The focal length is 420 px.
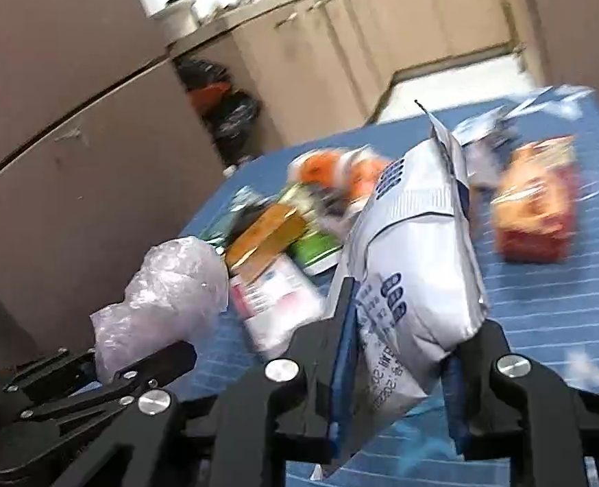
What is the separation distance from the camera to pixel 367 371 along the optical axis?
0.107m

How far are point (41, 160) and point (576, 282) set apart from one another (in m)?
0.699

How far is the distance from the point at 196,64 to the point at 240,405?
4.194 ft

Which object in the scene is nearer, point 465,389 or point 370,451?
point 465,389

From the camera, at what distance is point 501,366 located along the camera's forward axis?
7.6 cm

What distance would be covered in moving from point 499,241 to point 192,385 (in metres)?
0.274

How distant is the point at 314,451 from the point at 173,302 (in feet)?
0.533

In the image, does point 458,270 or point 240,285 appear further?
point 240,285

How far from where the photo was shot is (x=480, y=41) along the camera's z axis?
2116mm

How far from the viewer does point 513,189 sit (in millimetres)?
302

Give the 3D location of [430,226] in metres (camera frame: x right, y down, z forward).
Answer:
(0.033, -0.004, 0.102)

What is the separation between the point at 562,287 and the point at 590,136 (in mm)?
208

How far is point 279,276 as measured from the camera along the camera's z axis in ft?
1.249

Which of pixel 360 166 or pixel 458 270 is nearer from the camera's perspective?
pixel 458 270

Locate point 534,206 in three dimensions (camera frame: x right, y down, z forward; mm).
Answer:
(172, -25, 273)

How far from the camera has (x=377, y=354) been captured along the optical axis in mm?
105

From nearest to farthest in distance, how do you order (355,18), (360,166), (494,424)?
(494,424) → (360,166) → (355,18)

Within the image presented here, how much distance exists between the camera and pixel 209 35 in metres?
1.132

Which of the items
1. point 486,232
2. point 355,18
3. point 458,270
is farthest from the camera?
point 355,18

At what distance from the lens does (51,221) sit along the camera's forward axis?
1.908 ft

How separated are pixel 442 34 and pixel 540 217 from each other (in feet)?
7.829

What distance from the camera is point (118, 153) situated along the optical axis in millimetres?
695

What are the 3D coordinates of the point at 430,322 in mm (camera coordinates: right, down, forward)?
(28, 18, 89)
